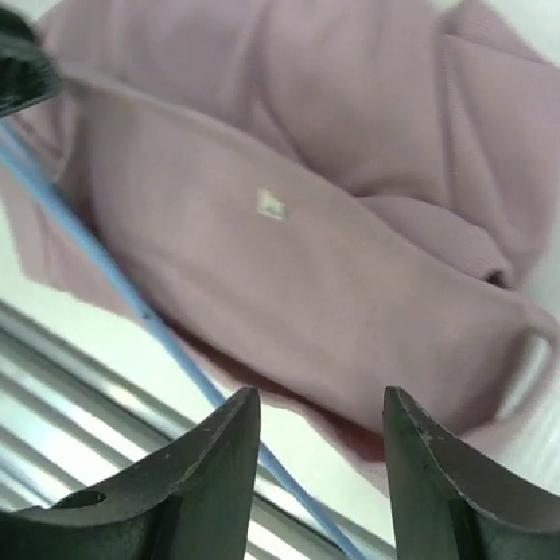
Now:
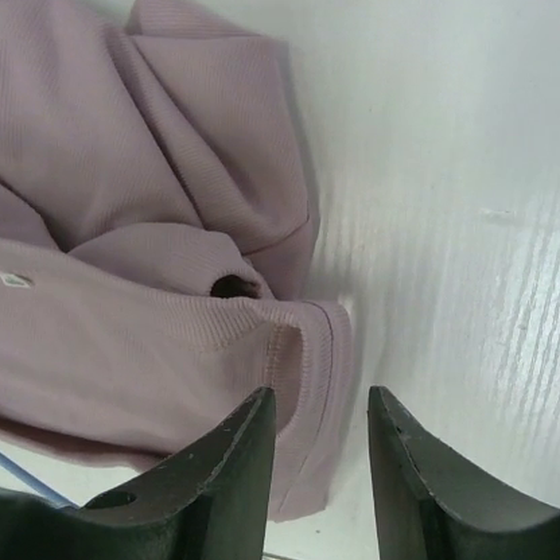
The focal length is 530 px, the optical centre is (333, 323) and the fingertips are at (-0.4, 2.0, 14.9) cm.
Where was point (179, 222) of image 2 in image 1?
[445, 208]
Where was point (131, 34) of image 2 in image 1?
[446, 32]
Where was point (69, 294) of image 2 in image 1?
[325, 237]
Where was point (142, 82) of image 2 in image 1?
[443, 77]
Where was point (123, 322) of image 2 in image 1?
[369, 279]
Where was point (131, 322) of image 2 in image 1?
[379, 281]
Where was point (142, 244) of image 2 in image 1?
[411, 216]
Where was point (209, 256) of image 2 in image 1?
[475, 247]
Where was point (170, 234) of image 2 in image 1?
[439, 216]
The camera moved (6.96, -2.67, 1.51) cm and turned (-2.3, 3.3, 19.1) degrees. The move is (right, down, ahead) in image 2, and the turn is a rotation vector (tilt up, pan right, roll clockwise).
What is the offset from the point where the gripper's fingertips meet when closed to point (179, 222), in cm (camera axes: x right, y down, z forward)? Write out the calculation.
In image 1: (445, 208)
Lens distortion: small
Corrected for the turn = (445, 208) rotated by (2.3, -3.3, -19.1) degrees = (368, 161)
Shift in x = 368 - 179 = 189 px
Pixels from centre = 368 - 333 = 35 px
Depth = (focal length * move right - pixels from centre * move ahead) / shift = (530 * 6.96 - 35 * 1.51) / 189 = (3688.8 - 52.85) / 189 = 3635.95 / 189 = 19.2 cm
Right of the camera = (x - centre x) * depth / focal length = (179 - 333) * 19.2 / 530 = -5.6 cm
Down from the camera = (y - centre y) * depth / focal length = (222 - 323) * 19.2 / 530 = -3.7 cm
From the fingertips = (right, down, depth) - fingertips = (-5.6, -3.7, 19.2) - (-0.4, 2.0, 14.9) = (-5.2, -5.7, 4.3) cm
Between the fingers? no
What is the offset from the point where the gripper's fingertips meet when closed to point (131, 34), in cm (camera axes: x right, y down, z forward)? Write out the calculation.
In image 1: (446, 32)
Lens distortion: small
Corrected for the turn = (446, 32) rotated by (2.3, -3.3, -19.1) degrees = (311, -11)
Shift in x = 311 - 131 = 180 px
Pixels from centre = 311 - 333 = -22 px
Depth = (focal length * move right - pixels from centre * move ahead) / shift = (530 * 6.96 - (-22) * 1.51) / 180 = (3688.8 - (-33.22)) / 180 = 3722.02 / 180 = 20.7 cm
Right of the camera: about -8.0 cm
Down from the camera: about -11.5 cm
From the fingertips = (right, down, depth) - fingertips = (-8.0, -11.5, 20.7) - (-0.4, 2.0, 14.9) = (-7.6, -13.5, 5.8) cm
Between the fingers? no
